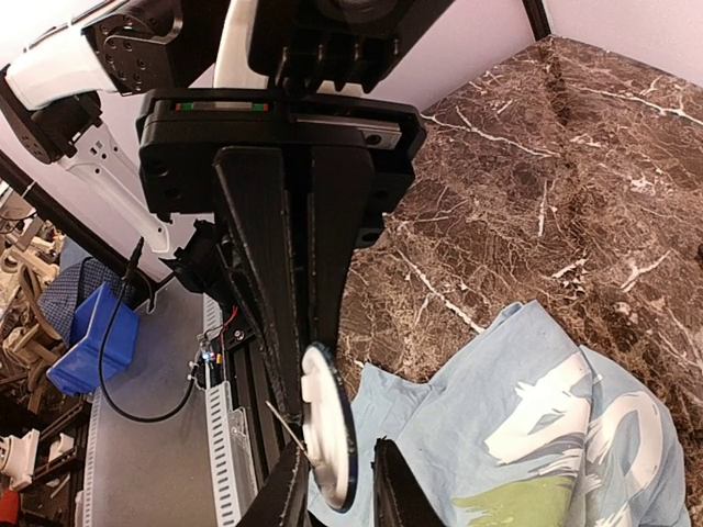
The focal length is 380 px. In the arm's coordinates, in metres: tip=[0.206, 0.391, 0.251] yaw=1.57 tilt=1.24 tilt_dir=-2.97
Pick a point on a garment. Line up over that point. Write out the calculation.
Garment: at (528, 417)
Spot straight below the gripper: (462, 501)
Gap right in the image ≈ 0.053 m
Gap up in the image ≈ 0.052 m
Image right, in the arm's axes = (cos(yaw), sin(yaw)) = (cos(1.57), sin(1.57)) = (0.001, 1.000)
Image up, in the arm's axes = (-sin(yaw), cos(yaw)) = (-1.000, 0.001)
Move = gap right × image right + gap up × image up = 0.053 × (0.001, 1.000) + 0.052 × (-1.000, 0.001) = (-0.052, 0.053) m
Target = tip + move = (0.206, 0.391) + (-0.052, 0.053) = (0.154, 0.444) m
Distance to move = √((-0.052)² + 0.053²) = 0.074 m
Lined up to begin with (within 0.02 m)? 0.074 ≥ 0.02, so no
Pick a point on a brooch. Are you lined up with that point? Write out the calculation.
Brooch: at (323, 417)
Spot straight below the gripper: (462, 501)
Gap right in the image ≈ 0.003 m
Gap up in the image ≈ 0.007 m
Image right, in the arm's axes = (cos(yaw), sin(yaw)) = (cos(1.57), sin(1.57)) = (0.001, 1.000)
Image up, in the arm's axes = (-sin(yaw), cos(yaw)) = (-1.000, 0.001)
Move = gap right × image right + gap up × image up = 0.003 × (0.001, 1.000) + 0.007 × (-1.000, 0.001) = (-0.007, 0.003) m
Target = tip + move = (0.206, 0.391) + (-0.007, 0.003) = (0.199, 0.394) m
Distance to move = √((-0.007)² + 0.003²) = 0.008 m
Lined up (within 0.02 m)? 0.008 < 0.02, so yes
